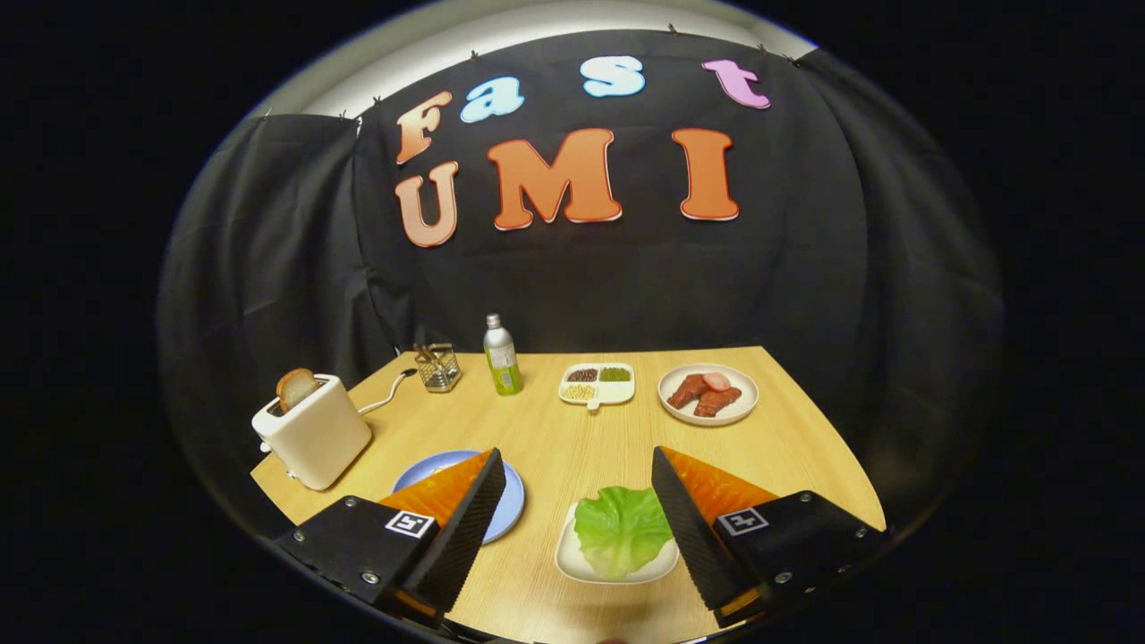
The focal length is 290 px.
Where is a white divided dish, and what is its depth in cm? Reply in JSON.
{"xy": [597, 384], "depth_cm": 64.8}
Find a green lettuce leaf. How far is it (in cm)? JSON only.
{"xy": [620, 529], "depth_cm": 27.8}
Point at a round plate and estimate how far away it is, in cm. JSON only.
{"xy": [708, 394], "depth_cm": 53.4}
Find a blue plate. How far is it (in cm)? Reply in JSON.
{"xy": [512, 503], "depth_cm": 33.7}
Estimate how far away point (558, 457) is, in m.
0.450
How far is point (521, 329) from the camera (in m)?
0.947
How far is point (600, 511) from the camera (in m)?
0.310
